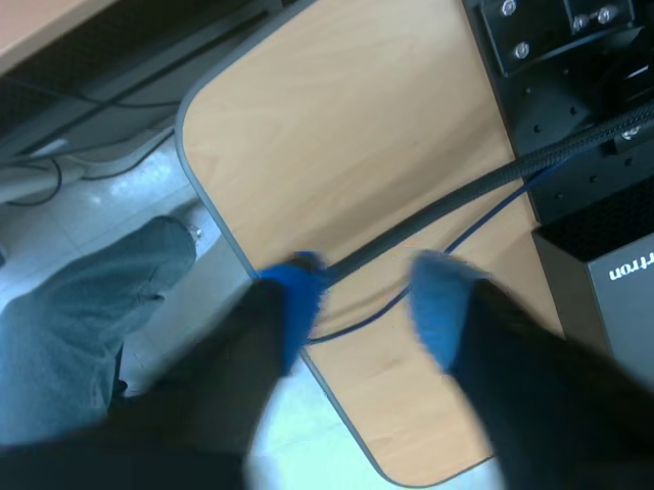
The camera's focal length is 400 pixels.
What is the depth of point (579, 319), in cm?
33.0
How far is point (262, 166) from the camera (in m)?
0.321
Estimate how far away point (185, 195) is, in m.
1.029
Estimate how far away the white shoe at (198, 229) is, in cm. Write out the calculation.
Actual span ≈ 12.9 cm
Edges: (184, 204), (209, 247)
Apparent span = √((209 - 184)² + (247 - 204)²) = 50 px
Distance from the camera = focal length × actual span / apparent span = 400 × 12.9 / 50 = 103.2 cm
